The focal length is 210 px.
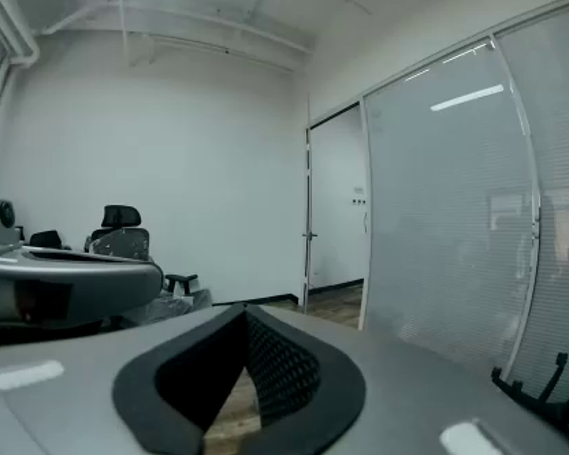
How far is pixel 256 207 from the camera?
2.448 m

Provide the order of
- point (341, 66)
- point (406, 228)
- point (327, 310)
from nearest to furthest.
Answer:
1. point (406, 228)
2. point (341, 66)
3. point (327, 310)

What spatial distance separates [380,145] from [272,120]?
58.74 inches

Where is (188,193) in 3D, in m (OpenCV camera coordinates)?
(-1.032, -0.362, 2.034)

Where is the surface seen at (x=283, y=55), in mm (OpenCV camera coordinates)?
(73, -2316, 2266)

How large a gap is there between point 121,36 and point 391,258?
12.616 feet

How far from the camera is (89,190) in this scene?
1503 mm

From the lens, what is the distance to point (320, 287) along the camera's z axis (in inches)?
116.61

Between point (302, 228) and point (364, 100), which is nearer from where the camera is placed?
point (364, 100)

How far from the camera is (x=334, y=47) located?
6.261 feet

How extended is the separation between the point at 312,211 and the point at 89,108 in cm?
288.9

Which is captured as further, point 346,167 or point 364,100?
point 346,167

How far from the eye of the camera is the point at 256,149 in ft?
7.949

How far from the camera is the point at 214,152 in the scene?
2.155 metres

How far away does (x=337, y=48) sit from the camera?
188.8 cm

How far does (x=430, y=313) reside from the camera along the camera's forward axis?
1355 mm

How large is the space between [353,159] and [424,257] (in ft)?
3.954

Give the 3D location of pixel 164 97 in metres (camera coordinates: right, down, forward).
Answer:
(-1.325, -1.481, 1.820)

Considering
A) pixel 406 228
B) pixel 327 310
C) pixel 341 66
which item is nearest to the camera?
pixel 406 228

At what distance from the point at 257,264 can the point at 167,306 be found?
1.295 m

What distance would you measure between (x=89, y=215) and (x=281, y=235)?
87.05 inches

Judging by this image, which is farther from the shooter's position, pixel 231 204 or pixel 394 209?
pixel 231 204

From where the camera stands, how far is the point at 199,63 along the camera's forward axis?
197.7cm
